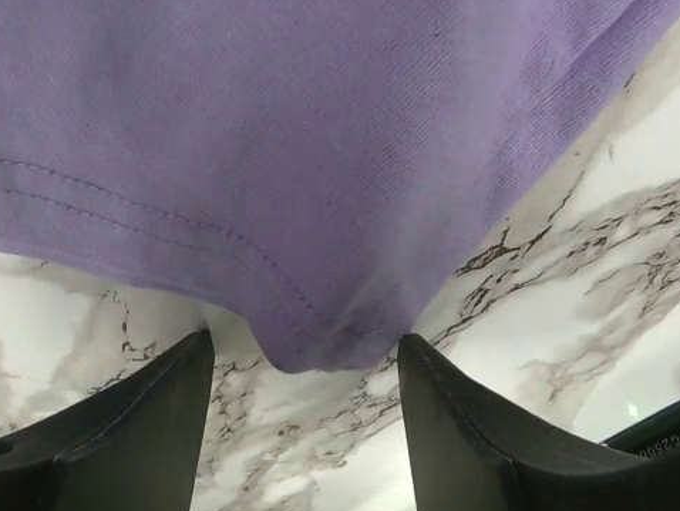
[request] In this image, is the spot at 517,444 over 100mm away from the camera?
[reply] no
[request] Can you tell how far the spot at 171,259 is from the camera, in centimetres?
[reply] 12.1cm
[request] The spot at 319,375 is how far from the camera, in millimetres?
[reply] 161mm
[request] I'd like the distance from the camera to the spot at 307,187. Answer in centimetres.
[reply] 11.0cm
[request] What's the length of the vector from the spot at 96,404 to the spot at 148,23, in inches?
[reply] 2.5in
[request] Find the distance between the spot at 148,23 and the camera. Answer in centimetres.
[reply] 9.0cm
